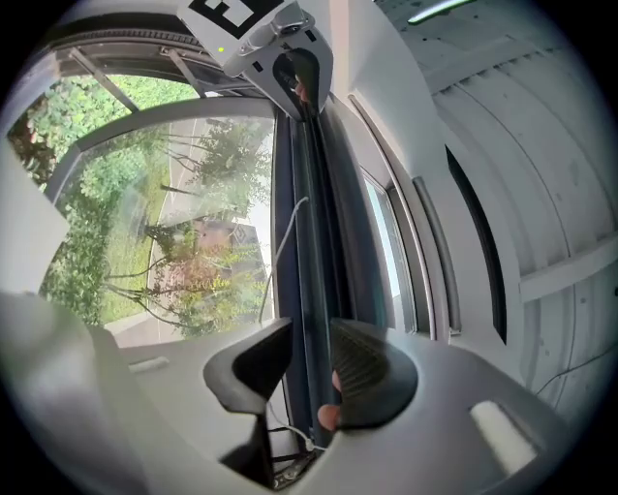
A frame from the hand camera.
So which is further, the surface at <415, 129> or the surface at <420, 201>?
the surface at <420, 201>

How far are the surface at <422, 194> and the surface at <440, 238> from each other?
approx. 23.1cm

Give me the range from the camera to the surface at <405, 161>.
approx. 50.9cm

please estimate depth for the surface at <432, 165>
approx. 51.4cm

